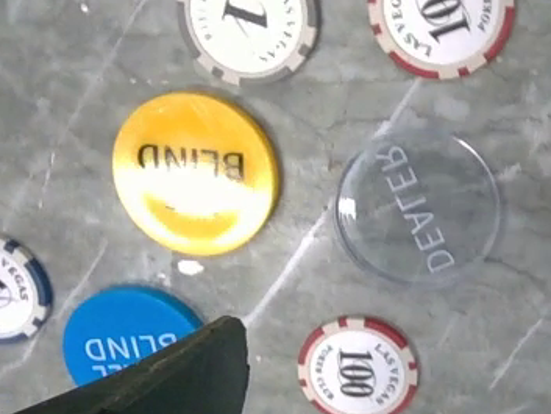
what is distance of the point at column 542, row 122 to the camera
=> 7.3 inches.
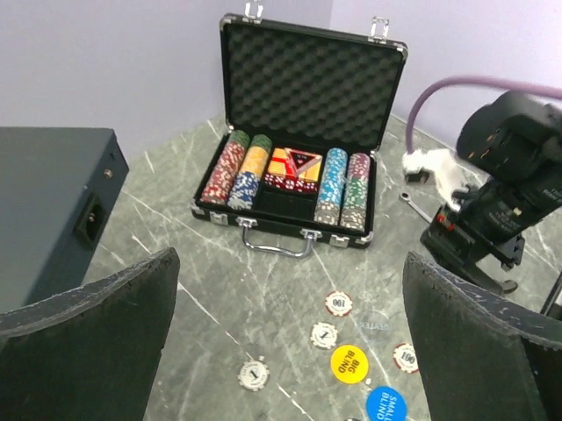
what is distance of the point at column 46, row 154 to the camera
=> 10.7 inches.
